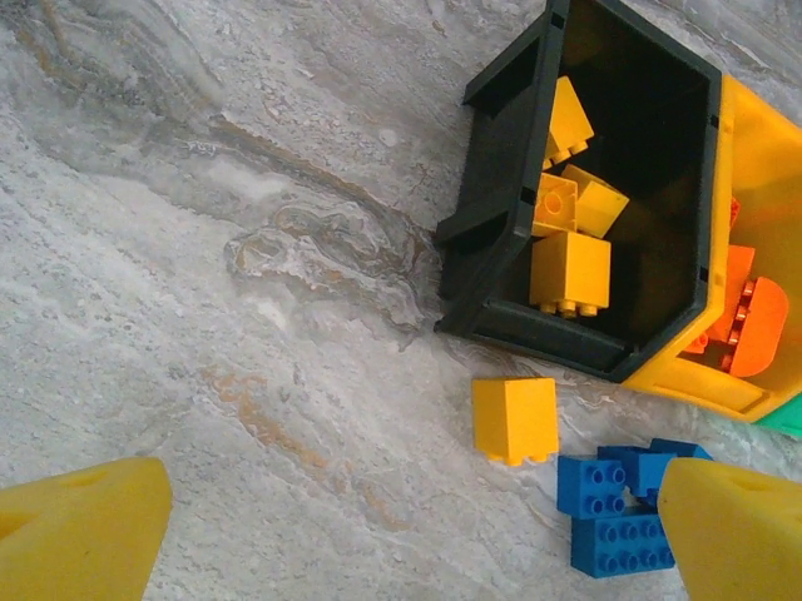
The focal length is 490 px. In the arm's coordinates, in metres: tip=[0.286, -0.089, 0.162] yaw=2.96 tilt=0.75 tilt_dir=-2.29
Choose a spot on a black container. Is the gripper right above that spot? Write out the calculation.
Black container: pixel (649, 97)
Where the gripper would land: (274, 429)
Offset right in the picture ≈ 0.199 m
Offset up in the picture ≈ 0.190 m
Picture right, in the arm's axes = (cos(yaw), sin(yaw)) = (cos(2.96), sin(2.96)) = (-0.984, 0.181)
Picture up, in the arm's axes = (-sin(yaw), cos(yaw)) = (-0.181, -0.984)
Move = offset right * picture right + offset up * picture up = 0.199 * (-0.984, 0.181) + 0.190 * (-0.181, -0.984) = (-0.230, -0.151) m
New position = tip + move = (0.286, -0.089) + (-0.230, -0.151) = (0.056, -0.240) m
Length of the move = sqrt((-0.230)^2 + (-0.151)^2) = 0.275 m
Lined up (within 0.02 m)? 0.275 >= 0.02, so no
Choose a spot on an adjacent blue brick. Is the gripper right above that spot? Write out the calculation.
Adjacent blue brick: pixel (628, 544)
Where the gripper would land: (274, 429)
Offset right in the picture ≈ 0.198 m
Offset up in the picture ≈ -0.068 m
Picture right, in the arm's axes = (cos(yaw), sin(yaw)) = (cos(2.96), sin(2.96)) = (-0.984, 0.181)
Picture up, in the arm's axes = (-sin(yaw), cos(yaw)) = (-0.181, -0.984)
Move = offset right * picture right + offset up * picture up = 0.198 * (-0.984, 0.181) + (-0.068) * (-0.181, -0.984) = (-0.183, 0.103) m
New position = tip + move = (0.286, -0.089) + (-0.183, 0.103) = (0.103, 0.014) m
Length of the move = sqrt((-0.183)^2 + 0.103^2) = 0.210 m
Lined up (within 0.02 m)? 0.210 >= 0.02, so no
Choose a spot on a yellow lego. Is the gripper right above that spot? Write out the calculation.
Yellow lego: pixel (514, 410)
Where the gripper would land: (274, 429)
Offset right in the picture ≈ 0.111 m
Offset up in the picture ≈ 0.008 m
Picture right, in the arm's axes = (cos(yaw), sin(yaw)) = (cos(2.96), sin(2.96)) = (-0.984, 0.181)
Picture up, in the arm's axes = (-sin(yaw), cos(yaw)) = (-0.181, -0.984)
Move = offset right * picture right + offset up * picture up = 0.111 * (-0.984, 0.181) + 0.008 * (-0.181, -0.984) = (-0.111, 0.012) m
New position = tip + move = (0.286, -0.089) + (-0.111, 0.012) = (0.175, -0.077) m
Length of the move = sqrt((-0.111)^2 + 0.012^2) = 0.112 m
Lined up (within 0.02 m)? 0.112 >= 0.02, so no
